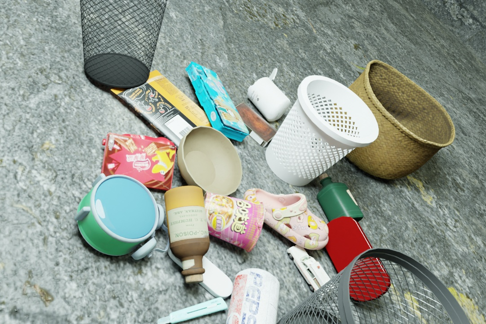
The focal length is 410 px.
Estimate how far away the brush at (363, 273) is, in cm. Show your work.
Opposite edges: (333, 219), (377, 298)
Physical size parallel to the image plane ≈ 18.6 cm
Size in the image = sqrt((377 - 333)^2 + (298 - 219)^2) = 90 px
Depth = focal length * physical size / size in the image = 410 * 18.6 / 90 = 84.7 cm
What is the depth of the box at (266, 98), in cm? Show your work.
Opposite edges: (256, 80), (281, 116)
Physical size parallel to the image plane ≈ 11.9 cm
Size in the image = sqrt((281 - 256)^2 + (116 - 80)^2) = 44 px
Depth = focal length * physical size / size in the image = 410 * 11.9 / 44 = 110.9 cm
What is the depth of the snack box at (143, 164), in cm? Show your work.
Opposite edges: (103, 161), (175, 161)
Physical size parallel to the image plane ≈ 13.6 cm
Size in the image = 175 - 103 = 72 px
Depth = focal length * physical size / size in the image = 410 * 13.6 / 72 = 77.4 cm
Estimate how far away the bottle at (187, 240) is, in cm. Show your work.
Opposite edges: (183, 186), (193, 283)
Physical size parallel to the image plane ≈ 16.4 cm
Size in the image = sqrt((193 - 183)^2 + (283 - 186)^2) = 98 px
Depth = focal length * physical size / size in the image = 410 * 16.4 / 98 = 68.6 cm
